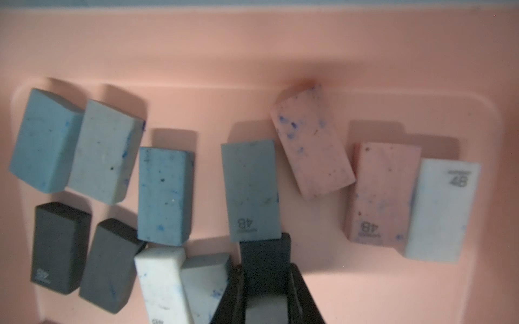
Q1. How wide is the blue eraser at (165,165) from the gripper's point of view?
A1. That'd be about 0.026 m.

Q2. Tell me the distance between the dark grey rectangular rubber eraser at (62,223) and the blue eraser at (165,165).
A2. Approximately 0.069 m.

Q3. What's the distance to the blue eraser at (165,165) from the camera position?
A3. I'd estimate 0.087 m.

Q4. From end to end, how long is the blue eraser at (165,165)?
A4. 0.044 m, roughly.

